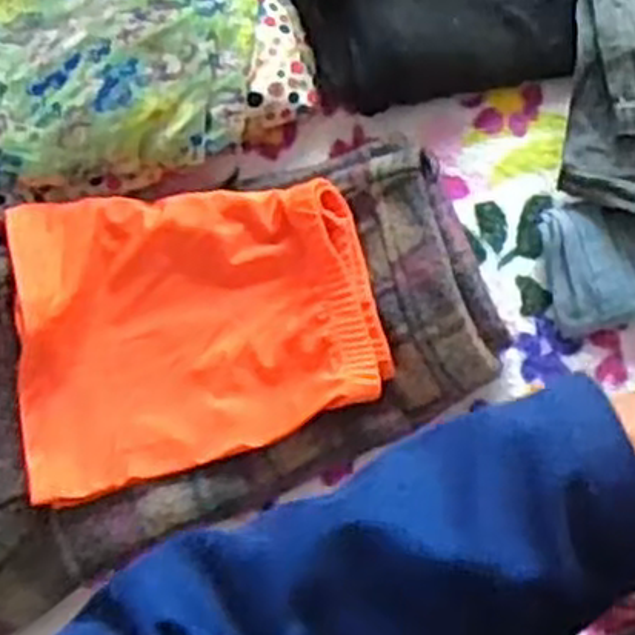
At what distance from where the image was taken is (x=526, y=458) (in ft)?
0.940

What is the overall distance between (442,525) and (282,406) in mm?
374

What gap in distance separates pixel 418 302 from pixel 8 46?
1.009ft

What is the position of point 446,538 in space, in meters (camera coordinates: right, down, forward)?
(0.034, 0.057, 0.284)

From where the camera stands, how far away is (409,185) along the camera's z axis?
0.642m

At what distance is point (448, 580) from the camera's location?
0.926 ft

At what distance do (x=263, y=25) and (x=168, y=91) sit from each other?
3.12 inches

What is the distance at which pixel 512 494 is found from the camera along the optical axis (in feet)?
0.936

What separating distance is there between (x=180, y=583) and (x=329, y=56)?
0.450 m

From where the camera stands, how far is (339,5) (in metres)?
0.681

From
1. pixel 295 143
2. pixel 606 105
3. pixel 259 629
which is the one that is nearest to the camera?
pixel 259 629

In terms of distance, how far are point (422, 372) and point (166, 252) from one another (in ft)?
0.566

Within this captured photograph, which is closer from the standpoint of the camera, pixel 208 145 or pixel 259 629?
pixel 259 629

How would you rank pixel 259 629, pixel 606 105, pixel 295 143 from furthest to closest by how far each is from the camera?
pixel 295 143 → pixel 606 105 → pixel 259 629

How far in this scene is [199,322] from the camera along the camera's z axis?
2.224 ft

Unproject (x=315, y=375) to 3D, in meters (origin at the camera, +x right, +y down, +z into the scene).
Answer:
(0.000, 0.034, 0.643)

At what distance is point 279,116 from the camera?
2.256 ft

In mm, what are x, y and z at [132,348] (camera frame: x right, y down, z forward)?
(-112, 17, 678)

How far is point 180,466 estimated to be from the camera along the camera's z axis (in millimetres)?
660

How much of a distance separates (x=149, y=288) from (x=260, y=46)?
0.552ft

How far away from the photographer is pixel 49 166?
0.667 metres
